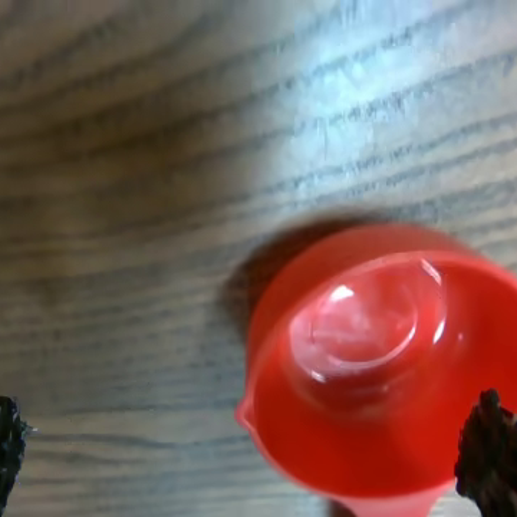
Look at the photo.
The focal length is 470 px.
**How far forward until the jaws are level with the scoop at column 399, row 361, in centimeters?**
2.7

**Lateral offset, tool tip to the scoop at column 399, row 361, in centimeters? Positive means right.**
4.0

